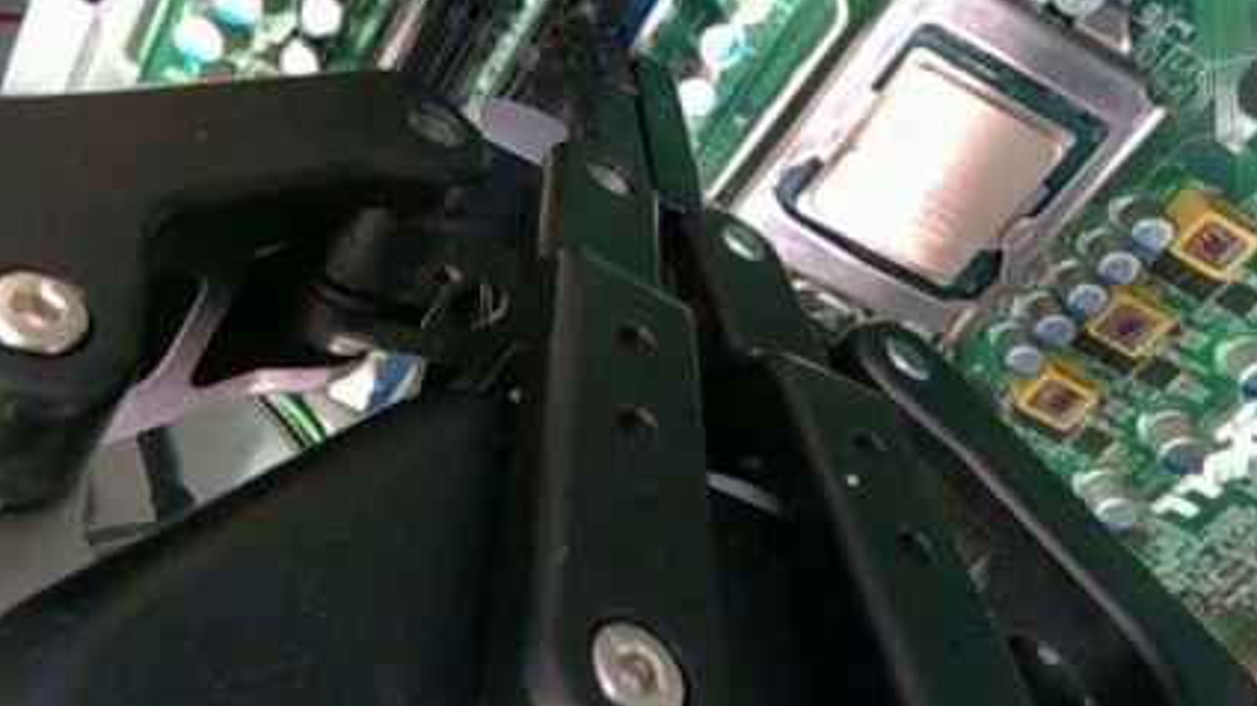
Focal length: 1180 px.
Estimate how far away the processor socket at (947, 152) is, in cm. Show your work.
Actual span ≈ 3.2 cm
Edge pixels: (881, 256), (989, 89)
Span in pixels = √((989 - 881)² + (256 - 89)²) = 199 px
Depth = focal length · actual span / span in pixels = 1180 · 3.2 / 199 = 19.0 cm
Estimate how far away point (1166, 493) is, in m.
0.215
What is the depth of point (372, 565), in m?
0.073
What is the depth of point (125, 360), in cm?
7.6
